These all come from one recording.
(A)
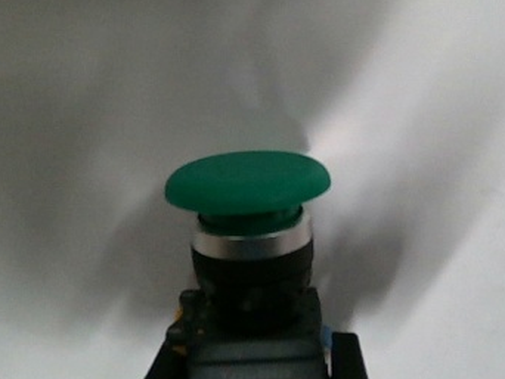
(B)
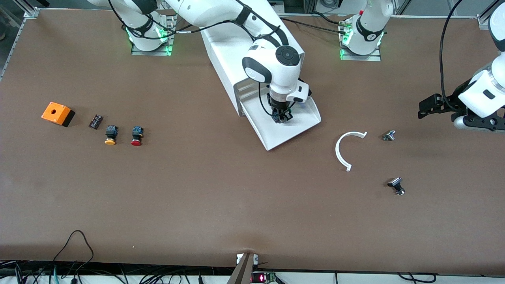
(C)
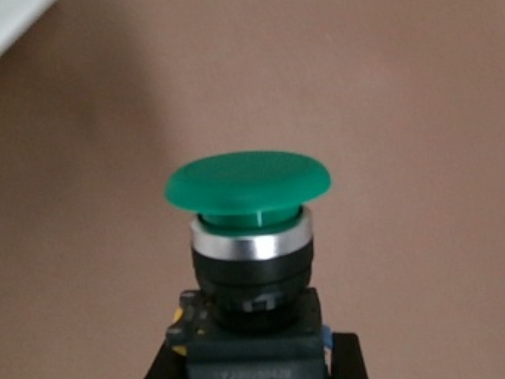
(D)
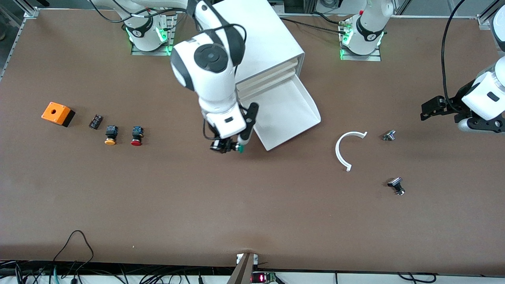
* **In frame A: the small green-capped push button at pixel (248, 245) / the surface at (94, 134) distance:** 0.059 m
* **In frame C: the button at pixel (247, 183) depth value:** 0.130 m
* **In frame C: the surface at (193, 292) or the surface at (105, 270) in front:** The surface at (193, 292)
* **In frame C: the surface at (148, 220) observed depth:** 0.412 m
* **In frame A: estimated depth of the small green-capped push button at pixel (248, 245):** 0.127 m
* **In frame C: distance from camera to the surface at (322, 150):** 0.418 m
